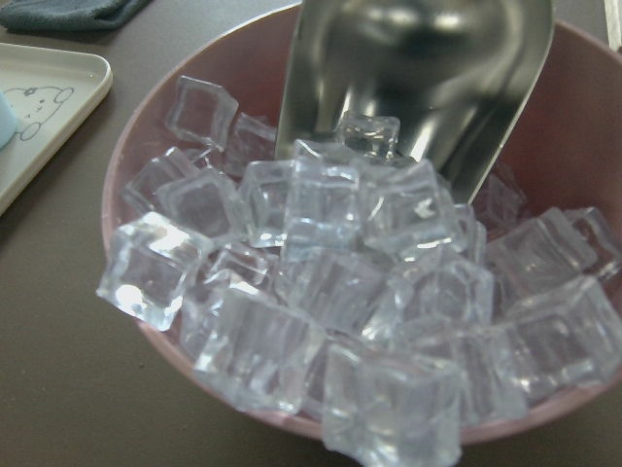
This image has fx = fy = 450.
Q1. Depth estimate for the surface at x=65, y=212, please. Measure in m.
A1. around 0.281 meters

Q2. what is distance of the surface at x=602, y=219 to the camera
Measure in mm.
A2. around 180 millimeters

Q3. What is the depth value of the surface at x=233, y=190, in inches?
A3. around 7.3 inches

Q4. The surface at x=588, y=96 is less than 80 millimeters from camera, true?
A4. no

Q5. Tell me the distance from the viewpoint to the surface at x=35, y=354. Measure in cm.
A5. around 22.9 centimeters

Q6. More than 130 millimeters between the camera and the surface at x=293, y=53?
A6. yes

